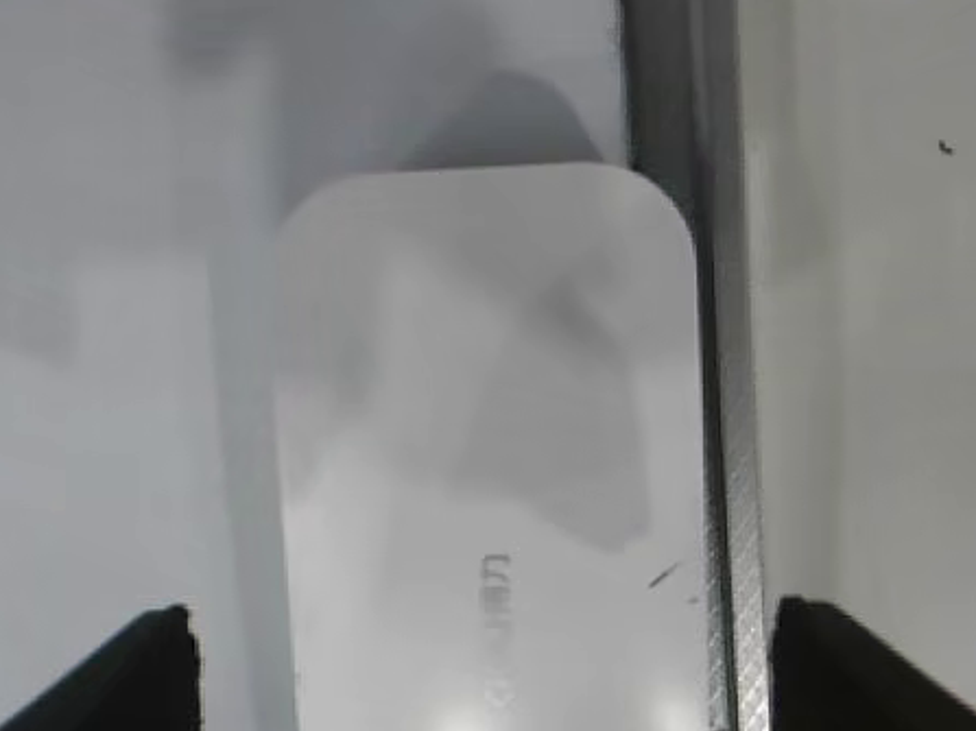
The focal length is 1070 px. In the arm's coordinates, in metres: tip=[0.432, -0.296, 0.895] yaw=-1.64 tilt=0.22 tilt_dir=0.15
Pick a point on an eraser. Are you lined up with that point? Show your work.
Eraser: pixel (485, 598)
Going straight down, the gripper lands at: (485, 581)
Offset right in the image: about 0.000 m
Offset up in the image: about -0.003 m
Image right, in the arm's axes = (cos(yaw), sin(yaw)) = (cos(-1.64), sin(-1.64)) = (-0.069, -0.998)
Image up, in the arm's axes = (-sin(yaw), cos(yaw)) = (0.998, -0.069)
Move = offset right * image right + offset up * image up = 0.000 * (-0.069, -0.998) + (-0.003) * (0.998, -0.069) = (-0.003, 0.000) m
Target = tip + move = (0.432, -0.296) + (-0.003, 0.000) = (0.429, -0.296) m
Length of the move = sqrt((-0.003)^2 + 0.000^2) = 0.003 m
Lined up (within 0.02 m)? 0.003 < 0.02, so yes
